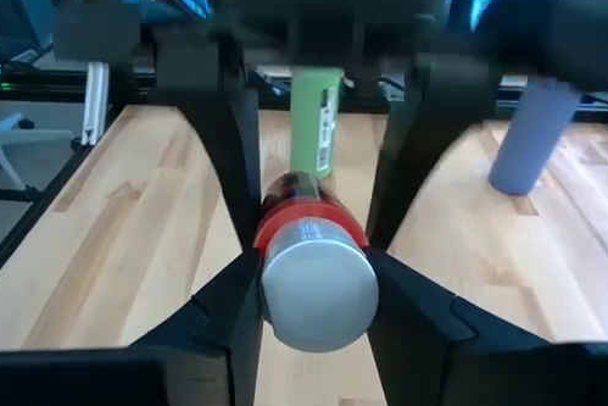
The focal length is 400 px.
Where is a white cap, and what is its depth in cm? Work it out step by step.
Pixel: (321, 287)
Endpoints: (307, 219), (332, 351)
Apparent size = √((332 - 307)² + (351 - 219)²) = 134 px
Physical size ≈ 3.2 cm
Distance from the camera = focal length × physical size / apparent size = 400 × 3.2 / 134 = 9.6 cm
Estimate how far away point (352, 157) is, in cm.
50.6
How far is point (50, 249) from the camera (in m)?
0.394
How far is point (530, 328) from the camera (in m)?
0.325
